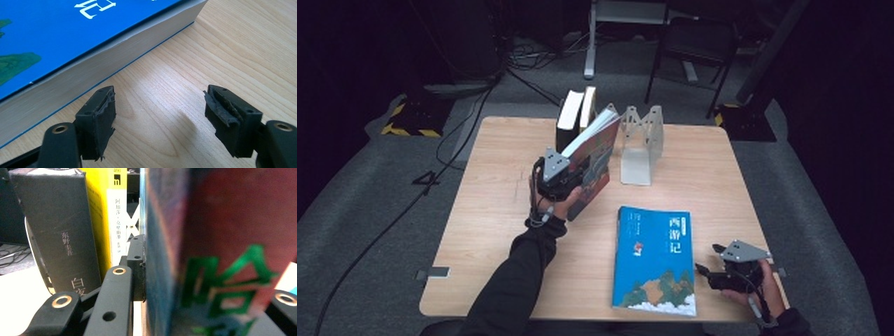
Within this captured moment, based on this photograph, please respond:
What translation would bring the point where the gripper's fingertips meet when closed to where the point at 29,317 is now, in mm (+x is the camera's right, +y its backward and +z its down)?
(-199, -127, 102)

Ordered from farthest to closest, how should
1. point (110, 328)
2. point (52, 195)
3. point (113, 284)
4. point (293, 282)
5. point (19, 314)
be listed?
1. point (293, 282)
2. point (19, 314)
3. point (52, 195)
4. point (113, 284)
5. point (110, 328)

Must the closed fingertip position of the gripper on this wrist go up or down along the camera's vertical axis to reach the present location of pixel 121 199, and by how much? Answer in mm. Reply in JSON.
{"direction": "up", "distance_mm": 44}

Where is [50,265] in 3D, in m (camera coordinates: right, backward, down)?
(-0.072, -0.111, 0.010)

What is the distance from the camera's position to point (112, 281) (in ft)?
0.236

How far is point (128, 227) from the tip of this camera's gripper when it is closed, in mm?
228

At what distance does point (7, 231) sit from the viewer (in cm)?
137.1

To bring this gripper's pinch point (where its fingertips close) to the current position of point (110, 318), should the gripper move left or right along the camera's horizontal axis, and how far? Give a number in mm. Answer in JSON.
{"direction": "left", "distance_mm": 24}

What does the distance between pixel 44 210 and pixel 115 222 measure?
50mm

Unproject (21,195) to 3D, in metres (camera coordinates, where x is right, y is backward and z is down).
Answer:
(-0.072, -0.086, -0.033)

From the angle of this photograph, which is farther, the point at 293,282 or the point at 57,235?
the point at 293,282

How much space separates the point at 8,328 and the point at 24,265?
1412 mm

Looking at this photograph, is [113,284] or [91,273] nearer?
[113,284]

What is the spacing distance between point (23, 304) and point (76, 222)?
9.82 inches

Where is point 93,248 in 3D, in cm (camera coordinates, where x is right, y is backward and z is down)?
(-4.5, -12.5, -0.3)

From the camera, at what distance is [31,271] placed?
332 mm

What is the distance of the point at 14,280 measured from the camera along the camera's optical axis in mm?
306

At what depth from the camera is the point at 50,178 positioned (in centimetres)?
8.8

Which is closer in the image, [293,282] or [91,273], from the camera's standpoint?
[91,273]

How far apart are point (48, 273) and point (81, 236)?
3.8cm

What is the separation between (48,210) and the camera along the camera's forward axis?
9.5 centimetres

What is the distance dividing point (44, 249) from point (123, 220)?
0.202 feet

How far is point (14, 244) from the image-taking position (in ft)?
4.757

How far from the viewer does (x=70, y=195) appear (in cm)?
9.8

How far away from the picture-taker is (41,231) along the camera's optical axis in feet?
0.321

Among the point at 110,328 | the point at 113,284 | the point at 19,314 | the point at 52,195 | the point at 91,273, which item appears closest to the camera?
the point at 110,328
